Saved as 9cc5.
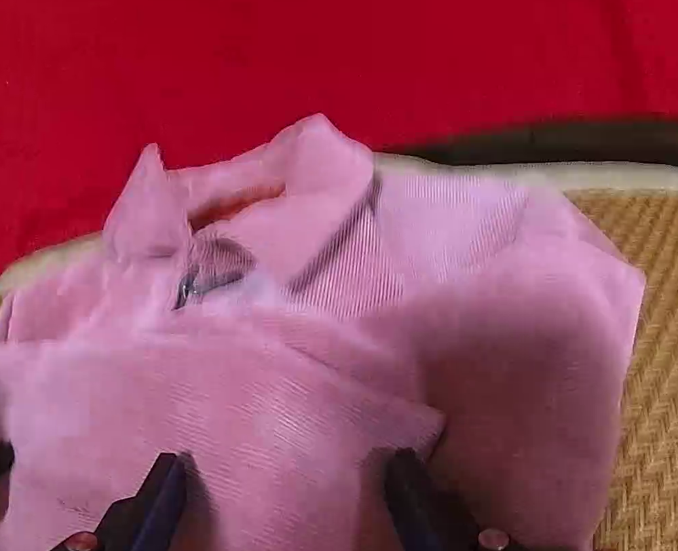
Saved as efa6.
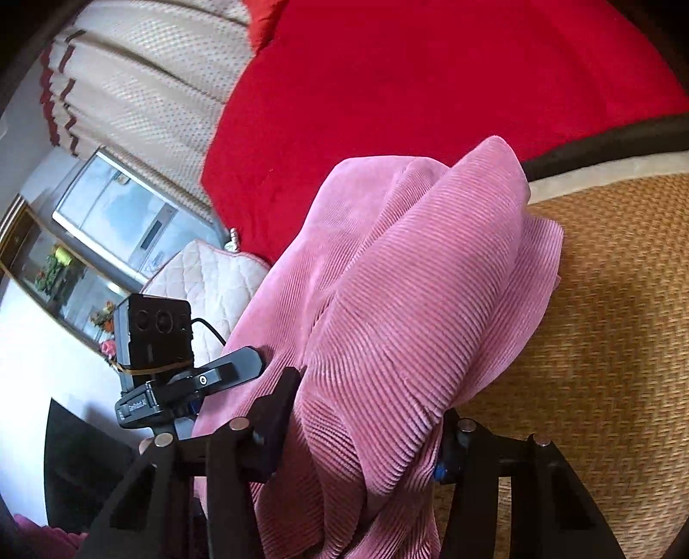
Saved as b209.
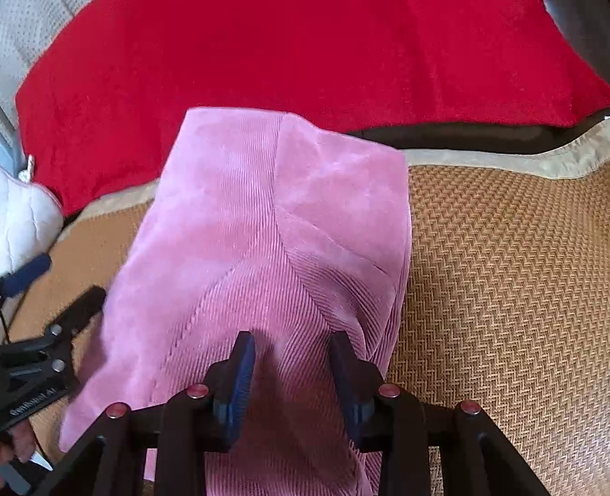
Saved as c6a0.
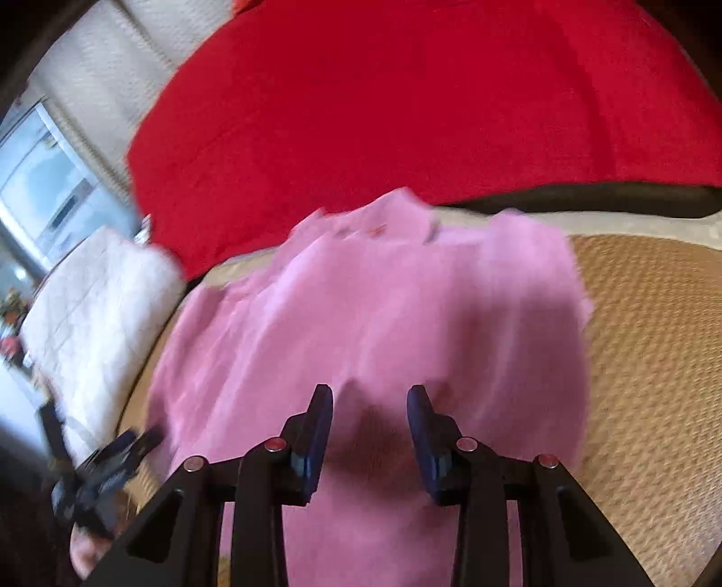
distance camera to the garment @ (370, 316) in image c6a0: 15.5 cm
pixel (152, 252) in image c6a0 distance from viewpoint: 51.9 cm
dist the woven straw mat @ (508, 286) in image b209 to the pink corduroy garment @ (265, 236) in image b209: 18.3 cm
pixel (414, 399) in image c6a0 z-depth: 10.7 cm
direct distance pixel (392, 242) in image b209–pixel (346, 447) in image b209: 11.4 cm
